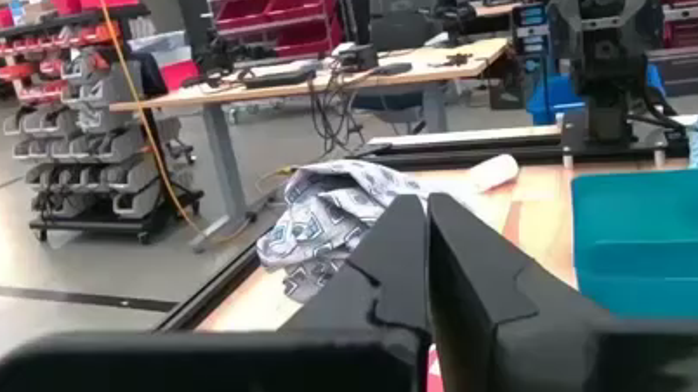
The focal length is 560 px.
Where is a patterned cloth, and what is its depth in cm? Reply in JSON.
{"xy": [342, 191], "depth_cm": 46.9}
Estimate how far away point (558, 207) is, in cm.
61.3
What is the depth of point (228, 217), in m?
2.930
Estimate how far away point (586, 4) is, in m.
0.570
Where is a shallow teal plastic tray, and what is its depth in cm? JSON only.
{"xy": [681, 254], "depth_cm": 47.8}
